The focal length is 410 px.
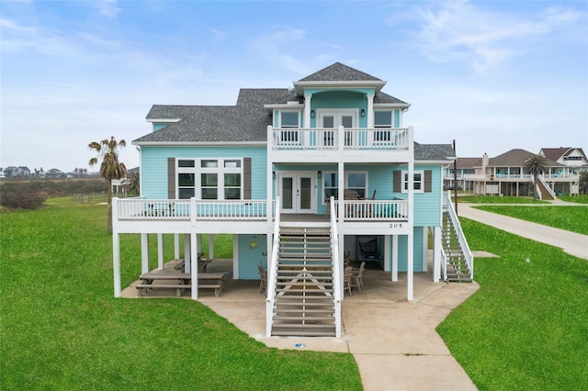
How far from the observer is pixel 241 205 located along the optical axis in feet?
53.7

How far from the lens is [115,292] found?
15367 mm

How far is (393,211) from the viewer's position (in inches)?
626

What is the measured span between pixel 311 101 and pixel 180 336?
10849mm

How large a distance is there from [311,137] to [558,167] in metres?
69.3

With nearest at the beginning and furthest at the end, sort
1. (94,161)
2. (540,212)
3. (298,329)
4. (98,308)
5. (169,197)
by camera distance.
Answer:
(298,329)
(98,308)
(169,197)
(94,161)
(540,212)

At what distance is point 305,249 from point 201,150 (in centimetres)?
667

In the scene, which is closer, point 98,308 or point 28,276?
point 98,308

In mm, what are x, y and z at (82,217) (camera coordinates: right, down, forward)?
(-23159, 2462, 44812)

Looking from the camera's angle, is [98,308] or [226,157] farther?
[226,157]

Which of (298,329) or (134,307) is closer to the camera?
(298,329)

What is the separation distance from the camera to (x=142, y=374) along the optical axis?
9109mm

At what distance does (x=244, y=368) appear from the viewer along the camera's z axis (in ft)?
30.9

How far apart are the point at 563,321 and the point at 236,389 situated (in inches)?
408

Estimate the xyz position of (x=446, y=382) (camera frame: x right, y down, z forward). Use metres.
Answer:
(3.34, 4.09, 8.95)

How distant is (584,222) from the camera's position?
38.2m

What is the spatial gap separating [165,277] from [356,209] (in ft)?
25.4

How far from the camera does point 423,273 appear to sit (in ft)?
65.7

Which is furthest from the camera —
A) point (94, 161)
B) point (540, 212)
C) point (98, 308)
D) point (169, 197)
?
point (540, 212)

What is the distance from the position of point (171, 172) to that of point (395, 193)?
32.9ft

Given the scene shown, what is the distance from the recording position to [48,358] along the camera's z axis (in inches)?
394

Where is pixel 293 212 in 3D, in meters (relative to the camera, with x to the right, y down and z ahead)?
(-0.02, 0.76, 18.23)

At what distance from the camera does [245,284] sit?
17844 millimetres
